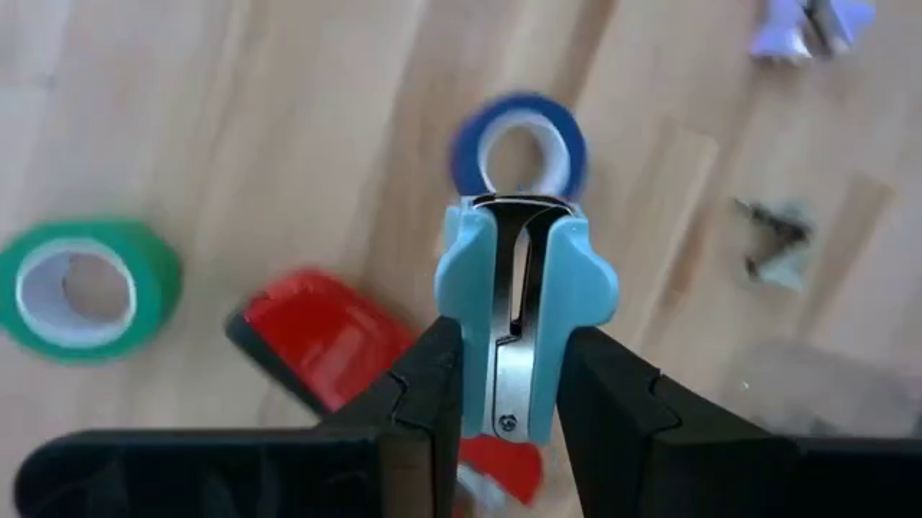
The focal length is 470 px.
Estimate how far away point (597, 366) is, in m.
0.078
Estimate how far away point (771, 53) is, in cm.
24.3
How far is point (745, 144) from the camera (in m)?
0.260
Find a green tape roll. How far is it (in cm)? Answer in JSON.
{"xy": [72, 337], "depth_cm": 18.7}
